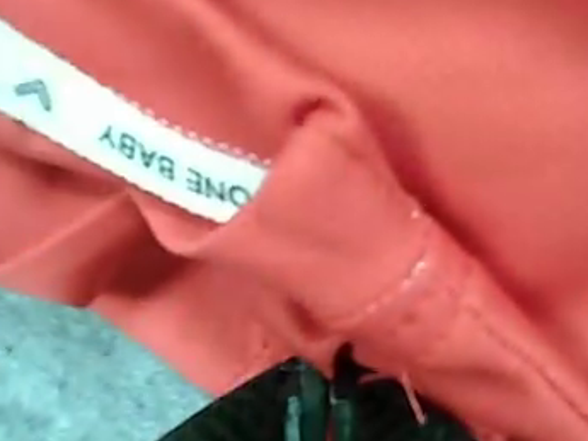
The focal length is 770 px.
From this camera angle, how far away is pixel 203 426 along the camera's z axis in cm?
10.6

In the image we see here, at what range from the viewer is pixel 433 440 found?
0.333 ft

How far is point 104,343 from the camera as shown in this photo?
141 millimetres

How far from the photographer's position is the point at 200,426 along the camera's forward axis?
10.6 centimetres

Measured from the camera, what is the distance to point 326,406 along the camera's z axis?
11.6 centimetres

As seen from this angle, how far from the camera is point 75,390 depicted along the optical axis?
0.142m

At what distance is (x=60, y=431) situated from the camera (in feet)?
0.468

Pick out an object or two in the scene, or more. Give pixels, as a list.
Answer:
- crumpled red fabric shirt (558, 80)
